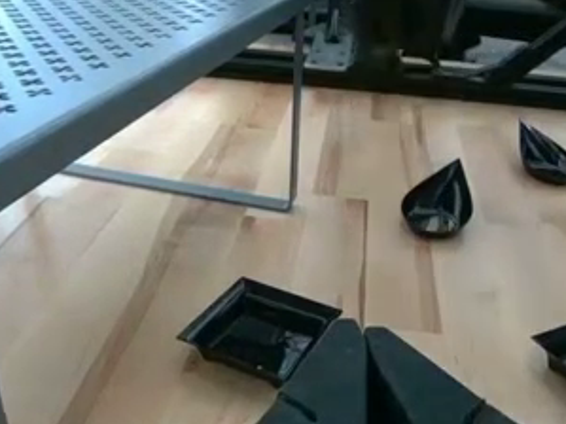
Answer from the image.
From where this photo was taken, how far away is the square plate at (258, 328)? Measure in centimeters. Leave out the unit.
32.5

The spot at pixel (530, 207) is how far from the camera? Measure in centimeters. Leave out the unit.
49.1

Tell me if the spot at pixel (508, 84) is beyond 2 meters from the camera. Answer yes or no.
no

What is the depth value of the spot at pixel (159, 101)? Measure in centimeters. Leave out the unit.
21.6

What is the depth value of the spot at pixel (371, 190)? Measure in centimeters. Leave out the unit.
50.9

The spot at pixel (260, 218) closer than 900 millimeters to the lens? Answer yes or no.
yes

